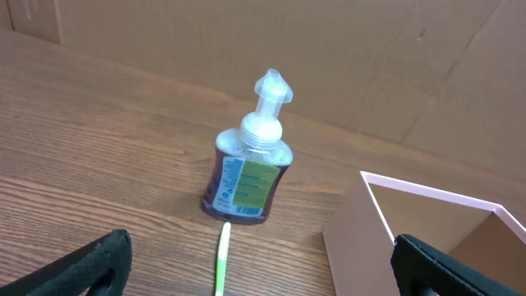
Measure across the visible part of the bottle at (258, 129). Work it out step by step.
Physical size ≈ 17.2 cm
Edges: (236, 222), (273, 69)
Apparent size = sqrt((273 - 236)^2 + (222 - 69)^2) = 157 px
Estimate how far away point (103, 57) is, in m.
0.571
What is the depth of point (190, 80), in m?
0.589
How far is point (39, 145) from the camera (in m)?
0.321
